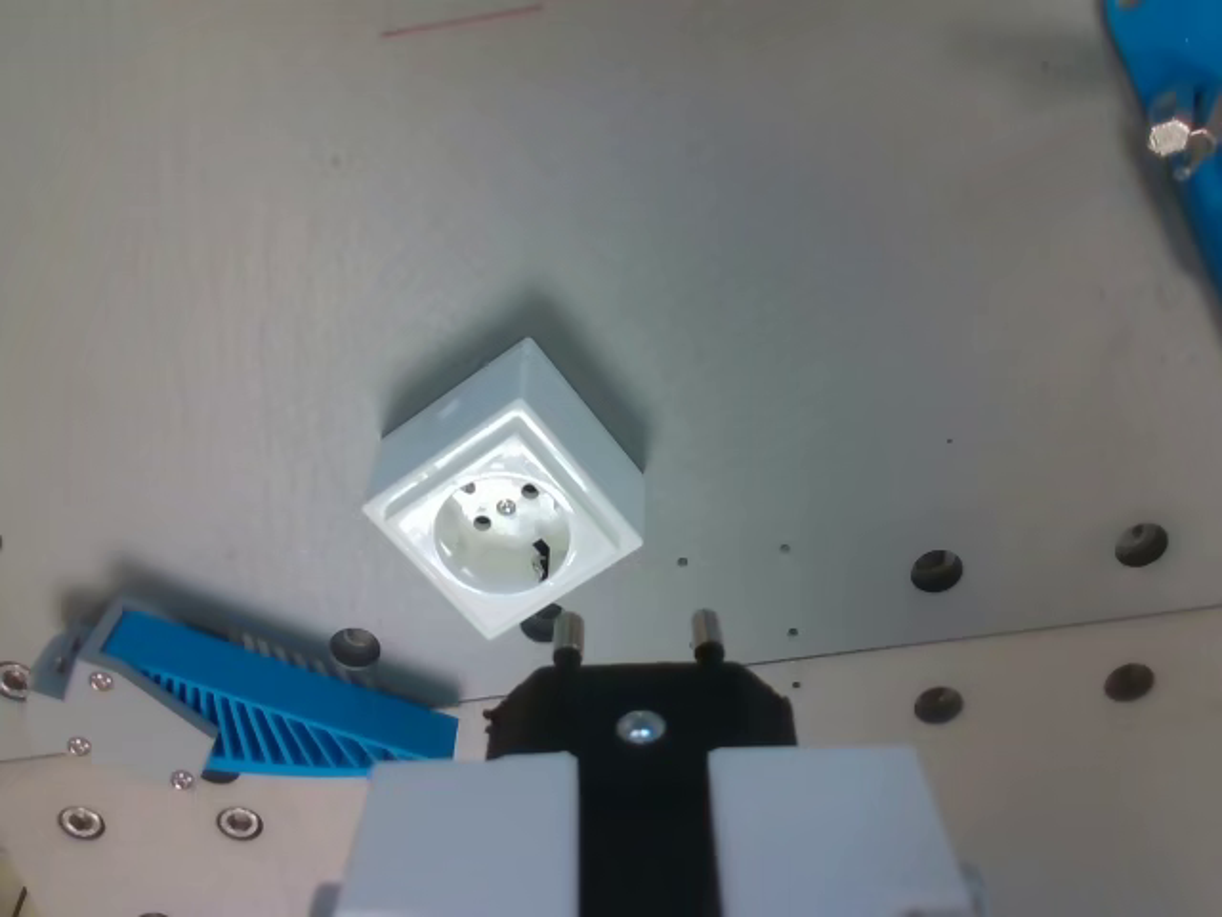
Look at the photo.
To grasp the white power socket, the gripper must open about 72 mm.
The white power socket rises 52 mm from the table.
